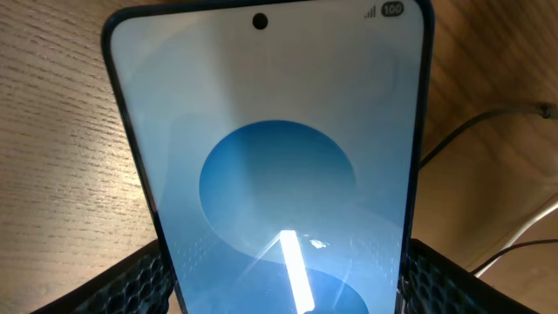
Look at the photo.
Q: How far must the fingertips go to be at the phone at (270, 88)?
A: About 57 millimeters
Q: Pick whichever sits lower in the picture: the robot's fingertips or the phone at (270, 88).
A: The robot's fingertips
